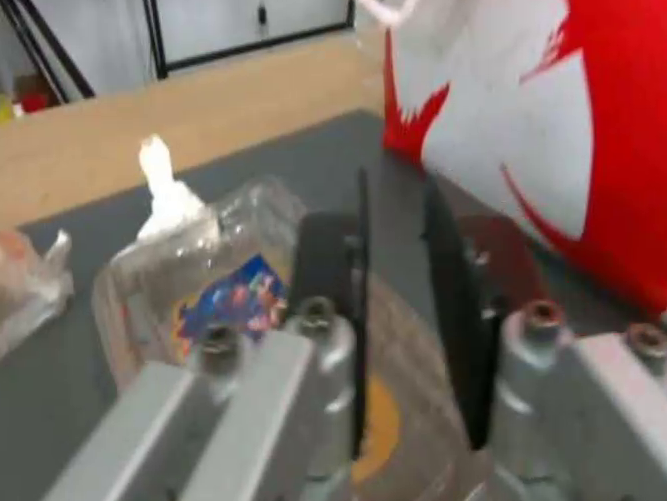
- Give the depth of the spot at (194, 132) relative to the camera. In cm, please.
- Roughly 46.8 centimeters from the viewpoint.
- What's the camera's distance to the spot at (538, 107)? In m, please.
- Its depth is about 0.225 meters.
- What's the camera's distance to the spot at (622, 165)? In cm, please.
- Approximately 19.7 centimeters.
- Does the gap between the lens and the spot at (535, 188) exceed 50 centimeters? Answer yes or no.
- No
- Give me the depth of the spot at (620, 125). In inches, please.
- About 7.4 inches.
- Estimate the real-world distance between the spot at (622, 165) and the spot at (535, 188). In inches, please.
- Around 2.4 inches, point to point.
